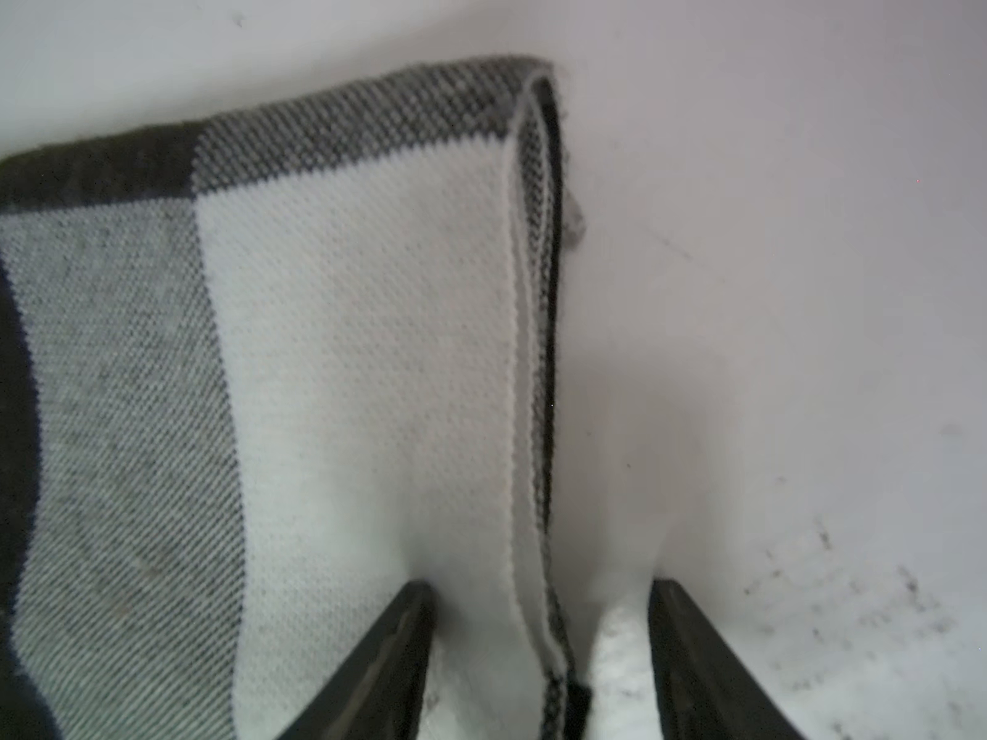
Give the lateral move that would center the gripper on the fabric at (x=246, y=306). (Unit: cm) Roughly is fine. Format: JSON Positive means right.
=> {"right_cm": -6}
Homework: given the wrist camera view, must the robot's hand move up or down to point directly at the fabric at (x=246, y=306)? Format: JSON
=> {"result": "up"}
In the approach direction, what's the distance between the fingertips and the fabric at (x=246, y=306)? (Unit: cm) Roughly is fine. Format: JSON
=> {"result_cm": 2}
